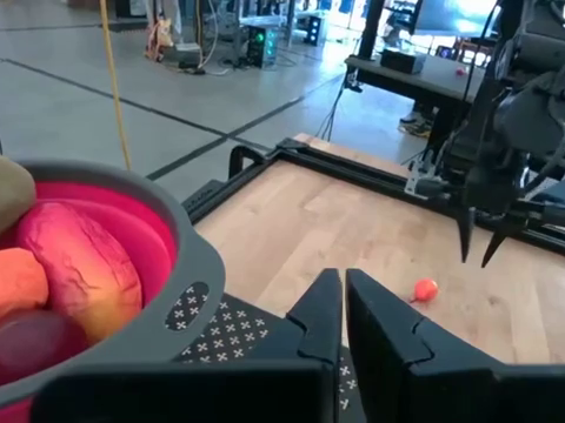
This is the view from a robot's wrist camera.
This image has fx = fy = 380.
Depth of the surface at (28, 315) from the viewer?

20.1 cm

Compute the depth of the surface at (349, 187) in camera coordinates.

79.3 cm

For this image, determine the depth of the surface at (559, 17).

43.4 cm

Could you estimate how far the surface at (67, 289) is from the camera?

22.3 cm

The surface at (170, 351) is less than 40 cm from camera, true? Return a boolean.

true

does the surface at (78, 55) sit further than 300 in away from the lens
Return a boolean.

false

